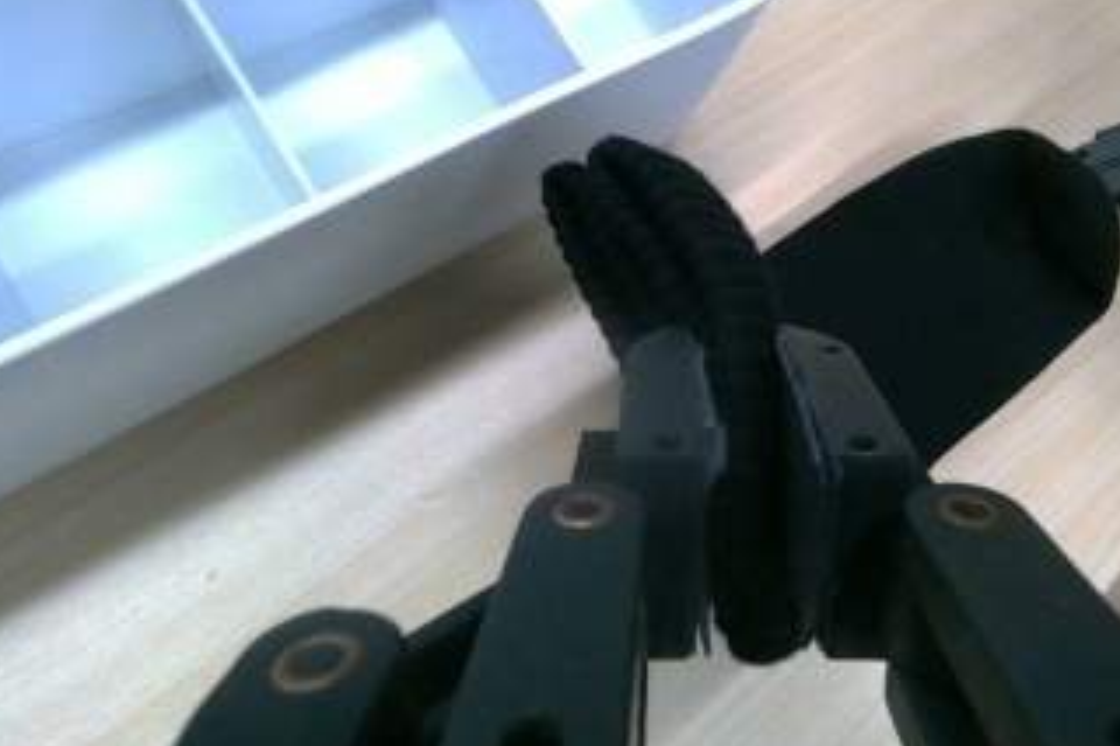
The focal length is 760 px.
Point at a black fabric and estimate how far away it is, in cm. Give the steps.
Position in the image: (953, 271)
Opposite edges: (884, 181), (1043, 367)
Size in pixels = √((1043 - 884)² + (367 - 181)²) = 245 px
Actual size ≈ 7.9 cm
Distance from the camera = focal length × actual size / size in pixels = 760 × 7.9 / 245 = 24.5 cm
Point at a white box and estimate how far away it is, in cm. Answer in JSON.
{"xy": [250, 110], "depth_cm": 14.3}
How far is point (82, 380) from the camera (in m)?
0.122
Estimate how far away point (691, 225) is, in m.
0.118
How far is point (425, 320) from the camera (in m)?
0.197
